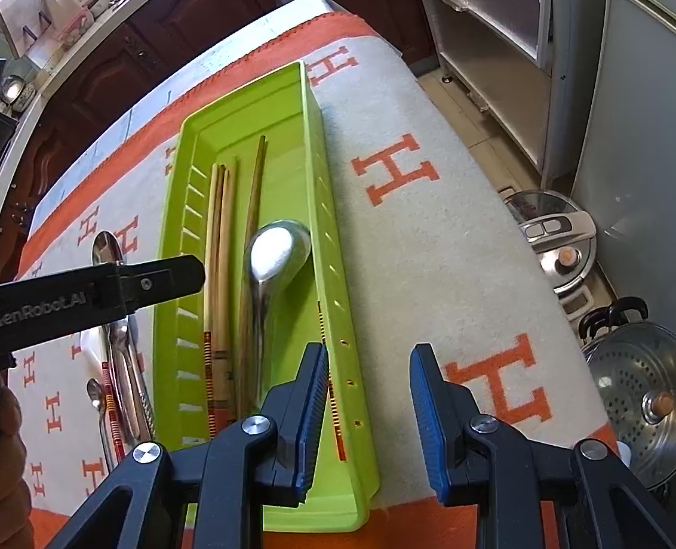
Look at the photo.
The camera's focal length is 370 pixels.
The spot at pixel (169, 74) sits 85.7cm from the camera.
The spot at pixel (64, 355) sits 32.2cm from the camera.
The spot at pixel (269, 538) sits 17.5cm from the camera.
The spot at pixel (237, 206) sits 27.3cm from the camera.
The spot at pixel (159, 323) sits 20.4cm from the camera.
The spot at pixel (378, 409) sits 18.1cm from the camera.
